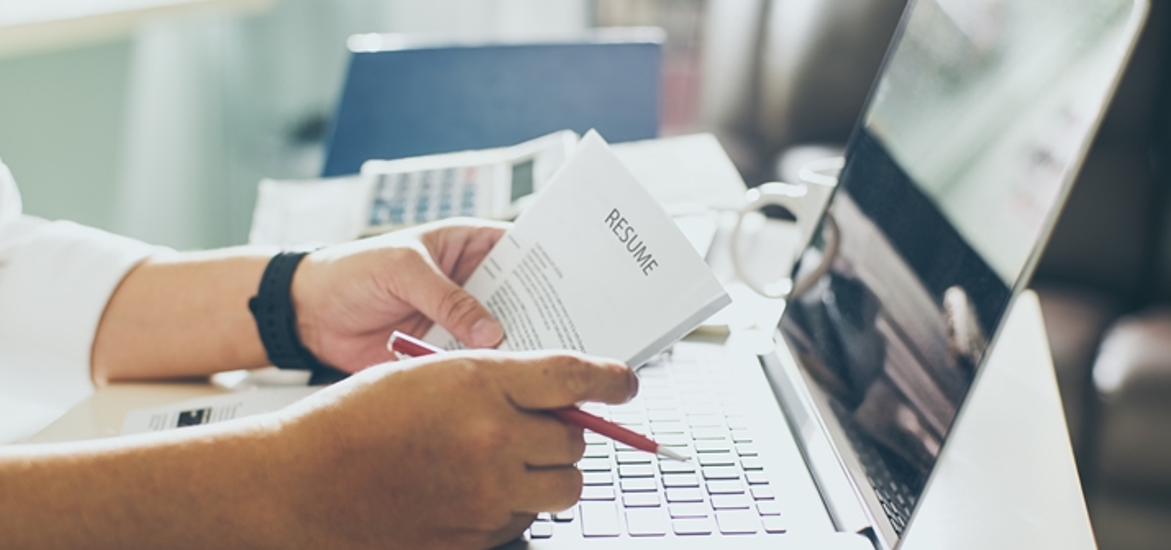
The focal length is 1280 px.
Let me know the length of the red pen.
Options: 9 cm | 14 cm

14 cm

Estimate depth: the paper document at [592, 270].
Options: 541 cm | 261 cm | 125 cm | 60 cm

60 cm

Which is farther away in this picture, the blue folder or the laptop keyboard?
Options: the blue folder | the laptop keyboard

the blue folder

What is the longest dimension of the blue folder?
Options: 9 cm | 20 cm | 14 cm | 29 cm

29 cm

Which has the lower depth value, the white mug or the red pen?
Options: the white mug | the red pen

the red pen

